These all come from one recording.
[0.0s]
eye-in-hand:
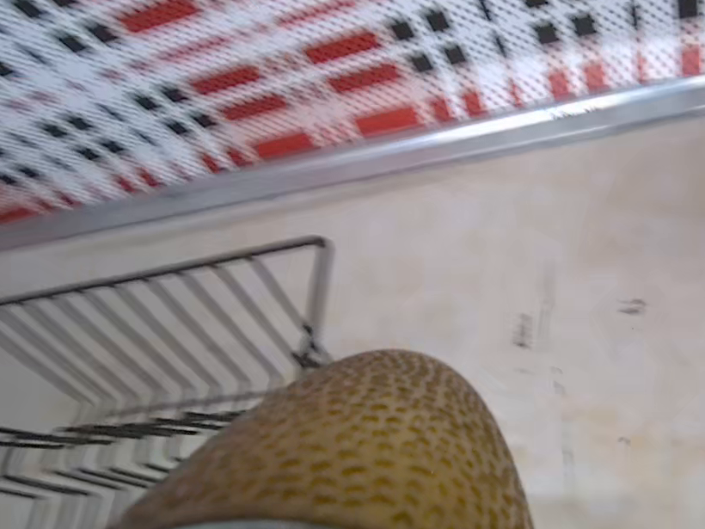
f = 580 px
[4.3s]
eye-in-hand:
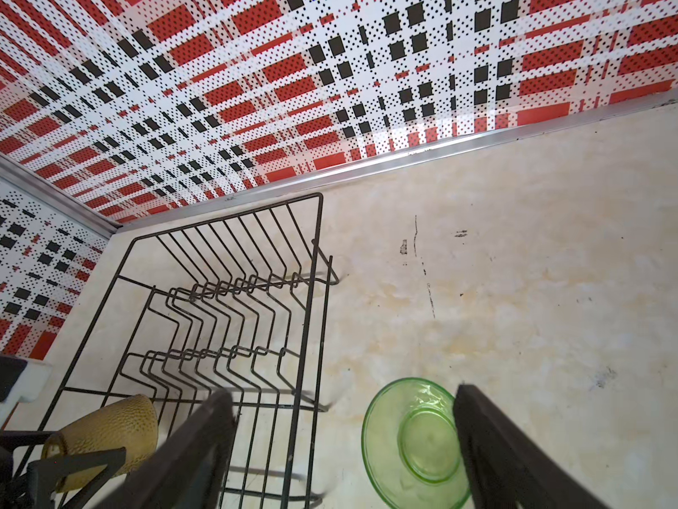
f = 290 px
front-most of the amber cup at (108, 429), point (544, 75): the amber cup at (108, 429)
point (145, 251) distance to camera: 640 millimeters
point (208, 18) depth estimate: 377 millimeters
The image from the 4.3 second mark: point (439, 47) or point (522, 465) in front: point (522, 465)
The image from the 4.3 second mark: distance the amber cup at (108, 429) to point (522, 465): 390 millimeters
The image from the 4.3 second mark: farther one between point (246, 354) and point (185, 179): point (185, 179)
